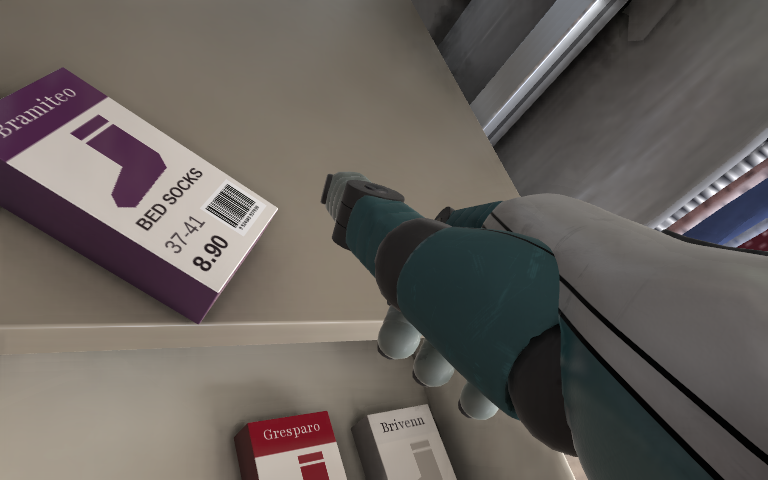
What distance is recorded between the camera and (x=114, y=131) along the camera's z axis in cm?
27.7

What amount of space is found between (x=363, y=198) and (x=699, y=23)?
0.465 m

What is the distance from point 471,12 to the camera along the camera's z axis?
2.345 ft

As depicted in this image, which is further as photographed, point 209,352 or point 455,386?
point 455,386

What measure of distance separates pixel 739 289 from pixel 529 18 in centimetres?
63.4

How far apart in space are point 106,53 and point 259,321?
203mm

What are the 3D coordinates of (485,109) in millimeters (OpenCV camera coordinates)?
(112, -143, 612)

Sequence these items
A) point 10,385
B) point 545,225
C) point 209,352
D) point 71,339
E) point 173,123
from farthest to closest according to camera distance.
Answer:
1. point 209,352
2. point 10,385
3. point 173,123
4. point 71,339
5. point 545,225

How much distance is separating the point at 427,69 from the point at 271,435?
397 millimetres

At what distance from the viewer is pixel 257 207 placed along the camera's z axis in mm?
298

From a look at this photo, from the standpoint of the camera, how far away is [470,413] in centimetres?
18.8

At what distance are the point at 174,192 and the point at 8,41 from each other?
0.482 feet

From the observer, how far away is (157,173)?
0.904ft

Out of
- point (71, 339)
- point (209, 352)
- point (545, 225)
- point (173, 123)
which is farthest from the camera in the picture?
point (209, 352)

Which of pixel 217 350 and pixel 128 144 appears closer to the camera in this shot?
pixel 128 144

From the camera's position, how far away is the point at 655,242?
0.287 feet

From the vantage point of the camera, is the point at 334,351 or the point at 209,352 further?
the point at 334,351

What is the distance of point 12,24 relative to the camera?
0.325 metres

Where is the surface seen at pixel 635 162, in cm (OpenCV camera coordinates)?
(23.6, -7.3, 52.3)

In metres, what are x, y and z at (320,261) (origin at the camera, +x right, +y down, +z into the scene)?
(-0.039, 0.013, 0.341)

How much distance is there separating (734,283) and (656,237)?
0.027 meters

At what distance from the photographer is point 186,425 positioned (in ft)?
1.377

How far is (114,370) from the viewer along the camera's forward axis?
16.38 inches
